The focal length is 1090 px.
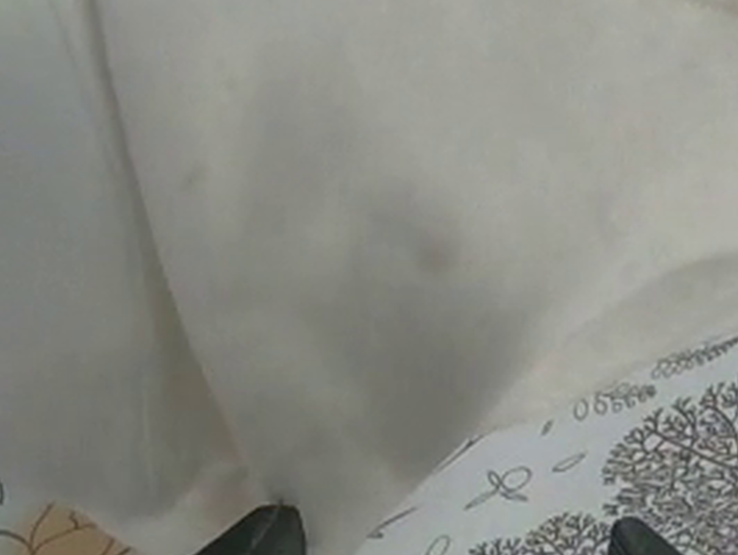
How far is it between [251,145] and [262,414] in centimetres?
3.7

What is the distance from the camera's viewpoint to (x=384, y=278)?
0.137 meters

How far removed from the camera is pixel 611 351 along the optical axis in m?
0.149

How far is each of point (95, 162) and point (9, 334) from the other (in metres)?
0.026

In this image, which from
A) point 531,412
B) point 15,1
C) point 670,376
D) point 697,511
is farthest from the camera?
point 697,511

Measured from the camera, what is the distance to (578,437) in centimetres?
19.3

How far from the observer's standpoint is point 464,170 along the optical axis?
0.430ft

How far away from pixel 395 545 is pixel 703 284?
0.081 m

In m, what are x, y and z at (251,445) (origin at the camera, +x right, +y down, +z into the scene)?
(-0.016, 0.023, 0.149)

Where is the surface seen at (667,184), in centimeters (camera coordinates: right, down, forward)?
(3.6, -1.1, 13.0)

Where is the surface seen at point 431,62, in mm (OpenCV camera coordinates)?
(7, -24, 129)

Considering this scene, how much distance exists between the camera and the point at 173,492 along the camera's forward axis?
0.534 ft

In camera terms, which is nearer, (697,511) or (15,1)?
(15,1)

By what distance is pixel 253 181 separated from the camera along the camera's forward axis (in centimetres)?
13.5

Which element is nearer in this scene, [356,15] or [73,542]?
[356,15]

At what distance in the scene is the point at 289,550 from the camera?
0.141 meters

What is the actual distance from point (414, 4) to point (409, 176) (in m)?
0.019

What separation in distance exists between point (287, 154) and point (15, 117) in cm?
3.1

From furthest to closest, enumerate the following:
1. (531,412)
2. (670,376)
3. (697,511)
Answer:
(697,511) > (670,376) > (531,412)

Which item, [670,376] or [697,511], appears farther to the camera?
[697,511]

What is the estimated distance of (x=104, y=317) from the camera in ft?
0.481

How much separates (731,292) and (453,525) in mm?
75

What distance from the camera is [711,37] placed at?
0.425 ft
